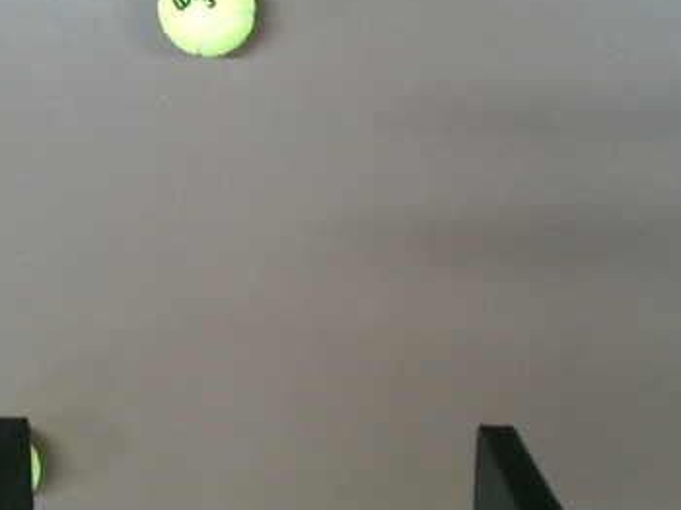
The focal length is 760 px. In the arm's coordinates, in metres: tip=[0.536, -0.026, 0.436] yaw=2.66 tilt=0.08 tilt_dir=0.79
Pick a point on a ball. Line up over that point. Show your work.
Ball: at (205, 6)
Going straight down, the gripper lands at: (302, 168)
Gap right in the picture ~ -0.063 m
Gap up in the picture ~ 0.123 m
Picture right, in the arm's axes = (cos(yaw), sin(yaw)) = (cos(2.66), sin(2.66)) = (-0.886, 0.463)
Picture up, in the arm's axes = (-sin(yaw), cos(yaw)) = (-0.463, -0.886)
Move = gap right * picture right + gap up * picture up = -0.063 * (-0.886, 0.463) + 0.123 * (-0.463, -0.886) = (-0.001, -0.138) m
Goal = tip + move = (0.536, -0.026) + (-0.001, -0.138) = (0.535, -0.164) m
Length of the move = sqrt((-0.001)**2 + (-0.138)**2) = 0.138 m
Already lined up (within 0.02 m)? 0.138 >= 0.02, so no
